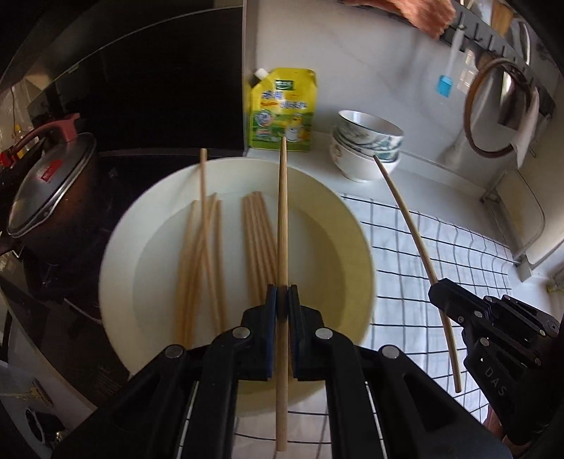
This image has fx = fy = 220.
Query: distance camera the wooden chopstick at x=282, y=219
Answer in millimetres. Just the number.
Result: 151
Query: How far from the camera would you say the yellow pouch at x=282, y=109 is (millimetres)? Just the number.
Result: 371
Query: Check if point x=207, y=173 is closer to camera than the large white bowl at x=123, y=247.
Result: No.
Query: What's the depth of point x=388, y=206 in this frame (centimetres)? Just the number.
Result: 33.0
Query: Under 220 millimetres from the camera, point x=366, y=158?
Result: No.
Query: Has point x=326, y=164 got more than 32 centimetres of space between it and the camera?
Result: Yes.
